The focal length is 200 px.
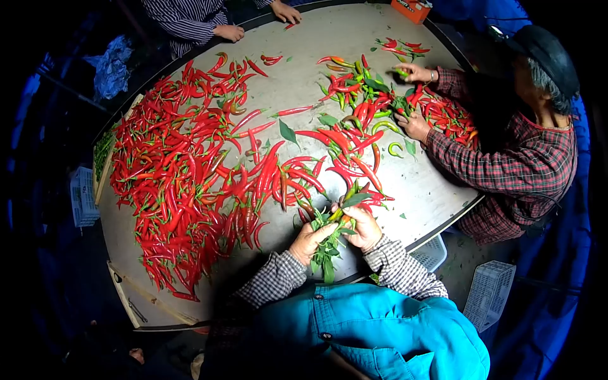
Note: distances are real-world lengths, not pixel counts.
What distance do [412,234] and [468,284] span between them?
1.510 meters

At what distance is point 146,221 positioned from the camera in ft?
1.729

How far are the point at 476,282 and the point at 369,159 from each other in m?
1.772

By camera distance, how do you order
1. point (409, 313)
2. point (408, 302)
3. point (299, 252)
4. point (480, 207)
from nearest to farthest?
1. point (409, 313)
2. point (408, 302)
3. point (299, 252)
4. point (480, 207)

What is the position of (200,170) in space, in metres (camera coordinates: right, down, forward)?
(-0.333, -0.071, 0.554)

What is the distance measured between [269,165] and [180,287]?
56.8cm

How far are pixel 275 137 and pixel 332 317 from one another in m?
0.540

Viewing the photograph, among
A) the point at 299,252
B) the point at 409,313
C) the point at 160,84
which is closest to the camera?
the point at 409,313

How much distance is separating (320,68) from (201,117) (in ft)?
1.619

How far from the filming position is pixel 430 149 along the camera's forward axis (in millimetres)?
535

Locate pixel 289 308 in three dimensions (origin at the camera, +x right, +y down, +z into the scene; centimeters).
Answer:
(-2.6, 18.3, 26.9)

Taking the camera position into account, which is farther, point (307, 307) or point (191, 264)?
point (191, 264)

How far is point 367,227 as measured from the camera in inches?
14.80

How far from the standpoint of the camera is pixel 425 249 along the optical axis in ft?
3.780

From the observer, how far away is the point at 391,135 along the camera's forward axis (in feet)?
1.918

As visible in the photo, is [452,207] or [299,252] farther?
[452,207]

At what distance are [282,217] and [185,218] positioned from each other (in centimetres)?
31.6

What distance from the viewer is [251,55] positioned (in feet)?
2.161

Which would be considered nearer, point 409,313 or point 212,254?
point 409,313

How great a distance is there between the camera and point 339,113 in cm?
60.1

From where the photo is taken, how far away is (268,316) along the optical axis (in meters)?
0.257

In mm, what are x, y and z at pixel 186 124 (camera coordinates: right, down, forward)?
(-478, -272, 639)

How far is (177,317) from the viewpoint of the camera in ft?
1.732
